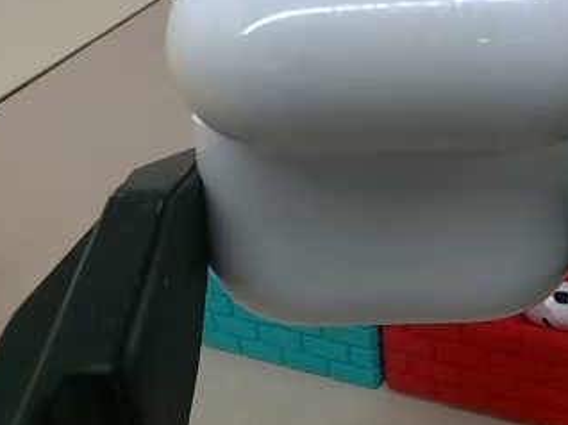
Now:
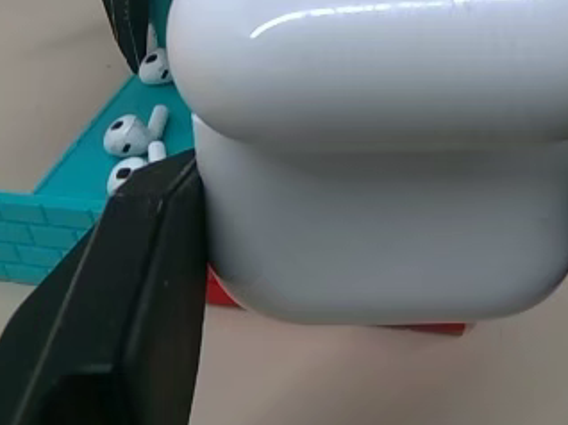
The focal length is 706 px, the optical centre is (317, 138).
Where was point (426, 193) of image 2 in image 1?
moved
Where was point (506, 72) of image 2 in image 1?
moved
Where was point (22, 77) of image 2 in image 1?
[182, 135]
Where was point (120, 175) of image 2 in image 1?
hidden
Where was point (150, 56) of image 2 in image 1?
hidden
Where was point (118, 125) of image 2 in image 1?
hidden
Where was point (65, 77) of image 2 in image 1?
hidden
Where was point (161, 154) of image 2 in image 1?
hidden
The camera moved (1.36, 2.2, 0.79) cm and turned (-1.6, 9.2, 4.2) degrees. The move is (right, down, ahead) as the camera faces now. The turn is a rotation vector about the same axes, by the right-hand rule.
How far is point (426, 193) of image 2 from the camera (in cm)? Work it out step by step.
Match in image 1: it moved, so can't triangulate
Estimated depth ≈ 8.5 cm
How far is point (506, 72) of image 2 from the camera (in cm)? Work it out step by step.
Match in image 1: it moved, so can't triangulate
Estimated depth ≈ 6.9 cm
